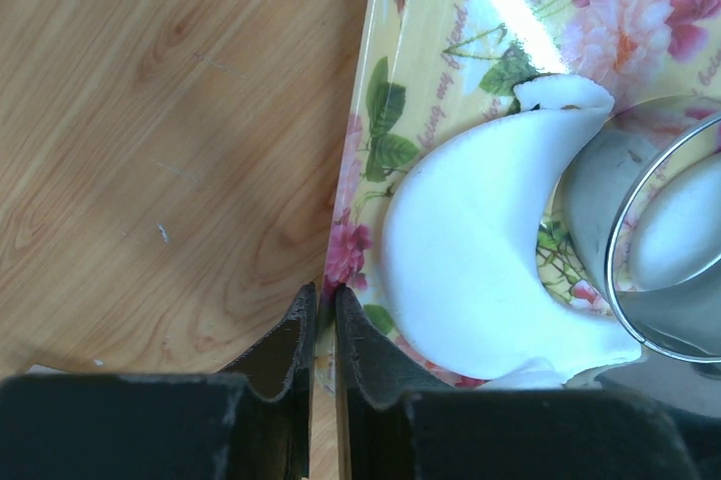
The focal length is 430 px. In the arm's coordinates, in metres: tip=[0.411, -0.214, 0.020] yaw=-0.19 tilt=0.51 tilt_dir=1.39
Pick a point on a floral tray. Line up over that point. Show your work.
Floral tray: at (449, 50)
Where the gripper would land: (327, 291)
Error right in the picture ≈ 0.033 m
Error up in the picture ≈ 0.078 m
Picture right, in the arm's axes = (cos(yaw), sin(yaw)) = (cos(-0.19), sin(-0.19)) = (0.982, -0.189)
Picture up, in the arm's axes = (-sin(yaw), cos(yaw)) = (0.189, 0.982)
Move = error right * picture right + error up * picture up = 0.033 * (0.982, -0.189) + 0.078 * (0.189, 0.982) = (0.047, 0.070) m
Target = tip + move = (0.411, -0.214) + (0.047, 0.070) = (0.458, -0.144) m
Distance to move = sqrt(0.047^2 + 0.070^2) = 0.084 m
Lined up before moving (within 0.02 m)? 0.084 >= 0.02, so no
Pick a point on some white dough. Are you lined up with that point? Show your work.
White dough: at (693, 219)
Where the gripper would land: (327, 291)
Error right in the picture ≈ 0.114 m
Error up in the picture ≈ 0.030 m
Picture right, in the arm's axes = (cos(yaw), sin(yaw)) = (cos(-0.19), sin(-0.19)) = (0.982, -0.189)
Picture up, in the arm's axes = (-sin(yaw), cos(yaw)) = (0.189, 0.982)
Move = error right * picture right + error up * picture up = 0.114 * (0.982, -0.189) + 0.030 * (0.189, 0.982) = (0.118, 0.008) m
Target = tip + move = (0.411, -0.214) + (0.118, 0.008) = (0.529, -0.206) m
Distance to move = sqrt(0.118^2 + 0.008^2) = 0.118 m
Lined up (within 0.02 m)? 0.118 >= 0.02, so no
